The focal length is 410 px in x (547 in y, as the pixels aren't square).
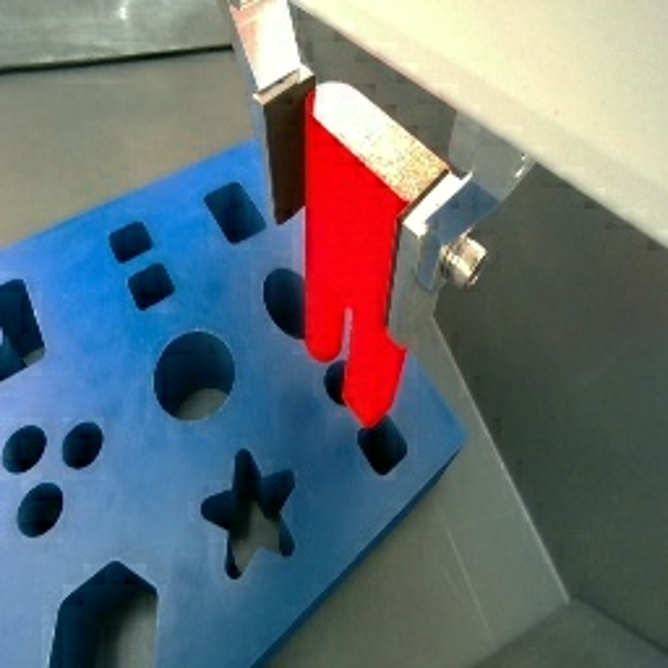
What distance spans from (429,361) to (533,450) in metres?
0.08

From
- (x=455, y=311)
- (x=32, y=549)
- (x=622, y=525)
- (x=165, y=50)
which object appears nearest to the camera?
(x=32, y=549)

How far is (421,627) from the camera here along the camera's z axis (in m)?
0.23

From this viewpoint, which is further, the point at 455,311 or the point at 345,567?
the point at 455,311

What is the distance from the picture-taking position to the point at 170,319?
23.6 centimetres

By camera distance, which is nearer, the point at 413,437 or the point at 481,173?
the point at 481,173

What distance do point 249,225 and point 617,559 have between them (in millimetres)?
277

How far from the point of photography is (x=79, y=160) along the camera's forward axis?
0.36 metres

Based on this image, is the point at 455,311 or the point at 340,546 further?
the point at 455,311

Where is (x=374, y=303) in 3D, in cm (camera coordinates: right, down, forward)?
(1.7, -0.8, 14.3)

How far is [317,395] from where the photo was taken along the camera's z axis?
0.23 m

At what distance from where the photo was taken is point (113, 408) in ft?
0.69

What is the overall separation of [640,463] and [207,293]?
246 mm

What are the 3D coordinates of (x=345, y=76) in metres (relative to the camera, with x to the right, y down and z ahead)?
(0.019, -0.192, 0.404)

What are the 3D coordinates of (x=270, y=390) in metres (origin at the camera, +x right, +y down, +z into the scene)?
(-0.031, 0.023, 0.224)

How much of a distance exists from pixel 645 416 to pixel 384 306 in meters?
0.16

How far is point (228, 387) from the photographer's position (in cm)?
25.9

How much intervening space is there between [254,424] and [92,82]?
35.9 cm

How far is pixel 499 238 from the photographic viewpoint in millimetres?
271

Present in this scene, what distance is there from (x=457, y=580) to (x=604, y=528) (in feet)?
0.27

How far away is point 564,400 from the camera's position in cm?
23.8

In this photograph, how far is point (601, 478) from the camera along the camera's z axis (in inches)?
8.75

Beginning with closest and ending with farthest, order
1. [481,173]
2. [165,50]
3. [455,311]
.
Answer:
[481,173], [455,311], [165,50]
